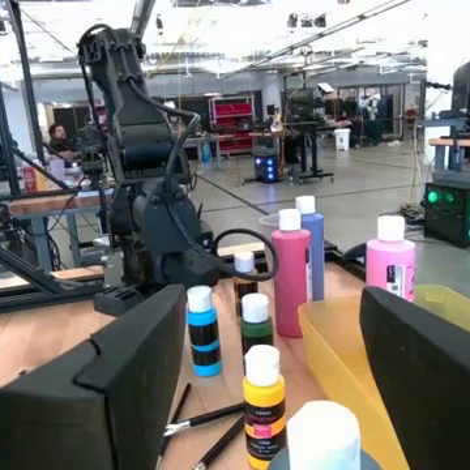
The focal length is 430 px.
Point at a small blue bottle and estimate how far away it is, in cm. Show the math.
Position in the image: (204, 332)
Edge pixels: (198, 286), (208, 377)
Size in pixels = √((208 − 198)² + (377 − 286)²) = 92 px
True size ≈ 10.5 cm
Distance from the camera = focal length × true size / size in pixels = 430 × 10.5 / 92 = 49.1 cm
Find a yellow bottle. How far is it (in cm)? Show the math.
Position in the image: (264, 387)
Edge pixels: (246, 407), (285, 406)
Size in pixels = √((285 − 246)² + (407 − 406)²) = 39 px
True size ≈ 3.1 cm
Distance from the camera = focal length × true size / size in pixels = 430 × 3.1 / 39 = 34.2 cm
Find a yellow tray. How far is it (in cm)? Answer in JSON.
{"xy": [337, 359], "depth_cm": 37.6}
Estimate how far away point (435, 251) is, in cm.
338.0
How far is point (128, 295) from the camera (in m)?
0.486
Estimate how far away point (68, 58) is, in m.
4.687
